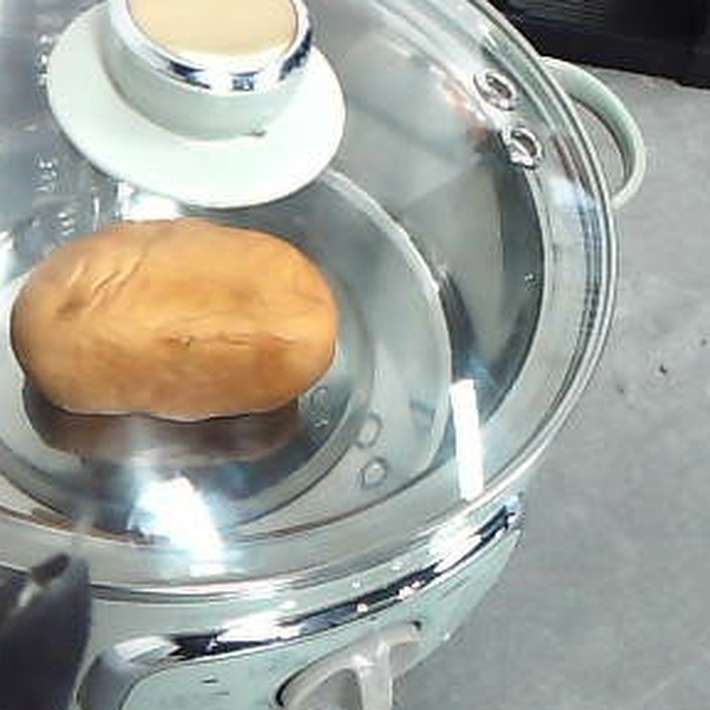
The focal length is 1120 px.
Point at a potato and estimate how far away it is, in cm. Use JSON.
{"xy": [181, 321], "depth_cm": 32.2}
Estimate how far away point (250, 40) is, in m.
0.258
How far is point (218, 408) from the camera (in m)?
0.345
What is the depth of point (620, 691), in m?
0.406
